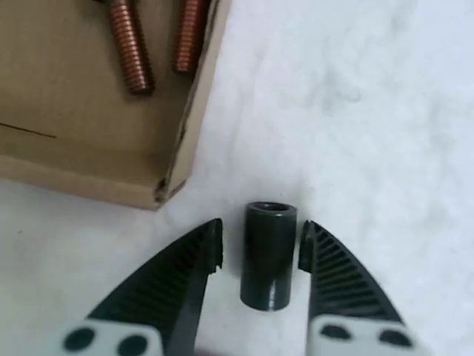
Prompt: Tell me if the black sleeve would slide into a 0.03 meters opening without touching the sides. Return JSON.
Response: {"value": true}

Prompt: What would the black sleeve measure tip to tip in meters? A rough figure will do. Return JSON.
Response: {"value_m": 0.04}

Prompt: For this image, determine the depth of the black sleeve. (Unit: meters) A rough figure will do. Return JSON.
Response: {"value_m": 0.11}

